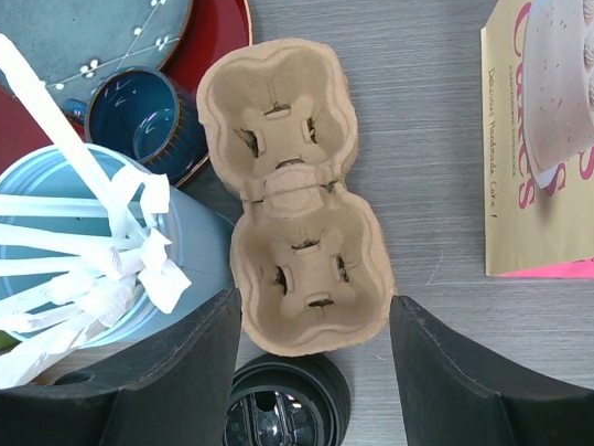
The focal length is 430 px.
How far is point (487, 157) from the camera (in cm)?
34.4
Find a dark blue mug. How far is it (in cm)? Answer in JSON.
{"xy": [139, 115], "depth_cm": 35.9}
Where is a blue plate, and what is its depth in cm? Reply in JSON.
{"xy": [75, 34], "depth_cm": 39.1}
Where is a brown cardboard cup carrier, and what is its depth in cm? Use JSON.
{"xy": [311, 264], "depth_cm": 32.2}
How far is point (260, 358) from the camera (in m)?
0.30
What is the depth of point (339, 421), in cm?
27.7
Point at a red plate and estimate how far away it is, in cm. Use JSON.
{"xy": [2, 131], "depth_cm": 39.7}
